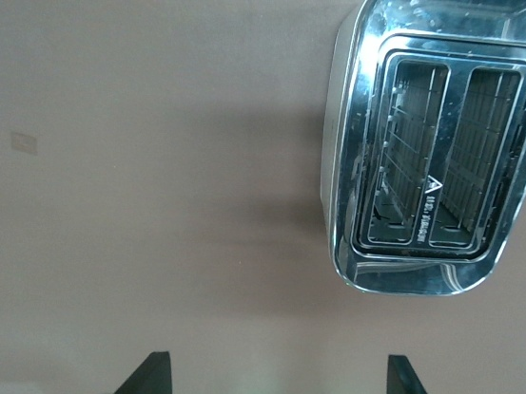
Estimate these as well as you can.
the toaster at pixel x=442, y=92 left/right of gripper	right
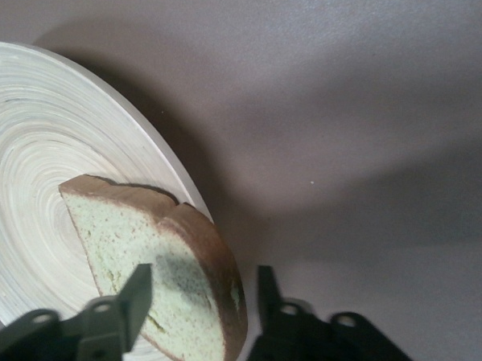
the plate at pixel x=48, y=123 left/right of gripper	left
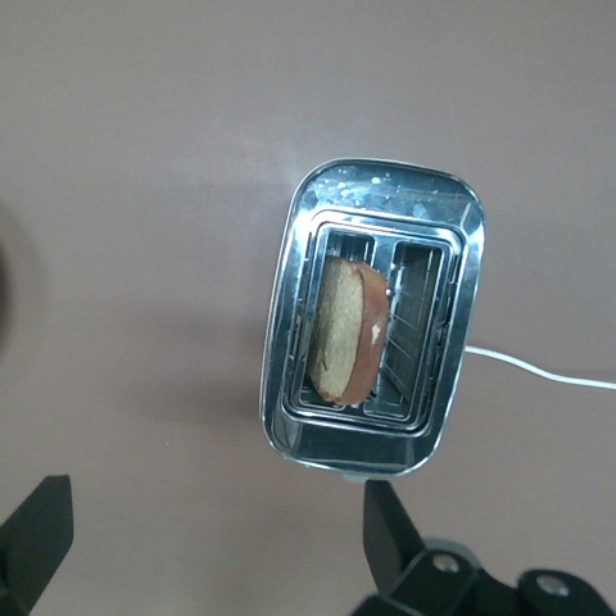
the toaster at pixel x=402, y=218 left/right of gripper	right
